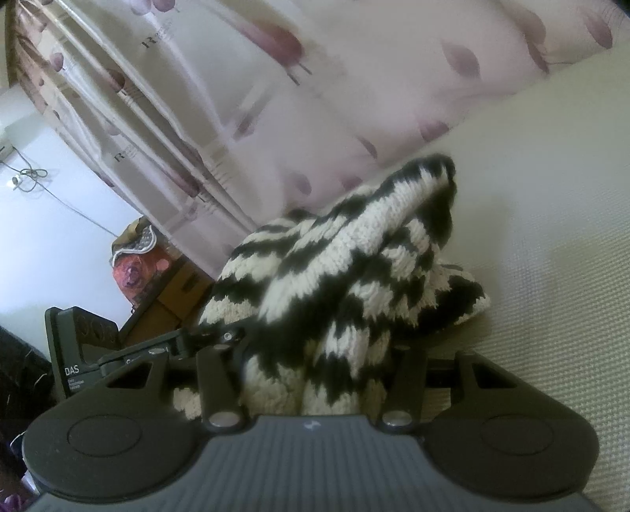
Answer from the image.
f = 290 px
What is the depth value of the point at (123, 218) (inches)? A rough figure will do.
52 in
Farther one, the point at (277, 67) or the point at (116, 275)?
the point at (116, 275)
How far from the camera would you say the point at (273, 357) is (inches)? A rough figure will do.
3 in
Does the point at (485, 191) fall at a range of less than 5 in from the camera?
no
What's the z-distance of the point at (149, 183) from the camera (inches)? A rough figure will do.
41 in
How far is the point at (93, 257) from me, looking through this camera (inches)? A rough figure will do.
52 in
